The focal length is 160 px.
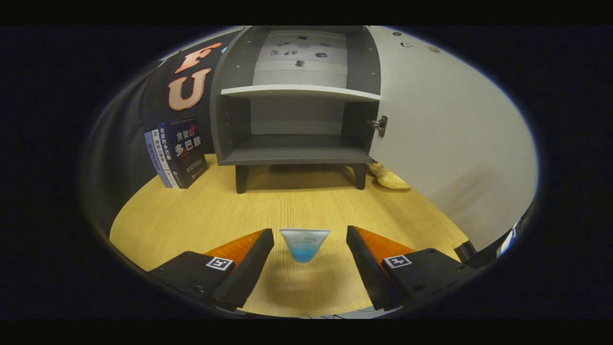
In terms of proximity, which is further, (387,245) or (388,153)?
(388,153)

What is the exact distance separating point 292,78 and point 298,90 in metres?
0.26

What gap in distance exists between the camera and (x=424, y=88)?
7.26 inches

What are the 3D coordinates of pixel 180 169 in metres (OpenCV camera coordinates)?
(-0.391, -0.031, 0.352)

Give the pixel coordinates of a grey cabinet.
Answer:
[297,153]

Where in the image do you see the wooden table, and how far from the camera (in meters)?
(201, 215), 0.296 meters

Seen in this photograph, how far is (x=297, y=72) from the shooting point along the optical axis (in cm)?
47.4

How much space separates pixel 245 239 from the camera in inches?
4.63

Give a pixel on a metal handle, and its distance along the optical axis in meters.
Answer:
(381, 126), 0.354 meters

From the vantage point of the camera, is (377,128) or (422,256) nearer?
(422,256)

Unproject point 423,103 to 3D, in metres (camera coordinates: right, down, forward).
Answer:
(0.213, -0.162, 0.205)

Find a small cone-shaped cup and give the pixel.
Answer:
(304, 244)

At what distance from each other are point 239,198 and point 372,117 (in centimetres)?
44.3

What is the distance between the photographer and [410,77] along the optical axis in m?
0.20

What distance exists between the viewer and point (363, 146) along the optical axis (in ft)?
1.60

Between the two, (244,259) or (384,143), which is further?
(384,143)

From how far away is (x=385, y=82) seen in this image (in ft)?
0.95

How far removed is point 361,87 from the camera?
42.3cm

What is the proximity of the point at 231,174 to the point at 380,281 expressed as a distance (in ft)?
1.69

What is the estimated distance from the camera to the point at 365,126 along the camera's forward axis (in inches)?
17.51

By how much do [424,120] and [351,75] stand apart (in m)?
0.42
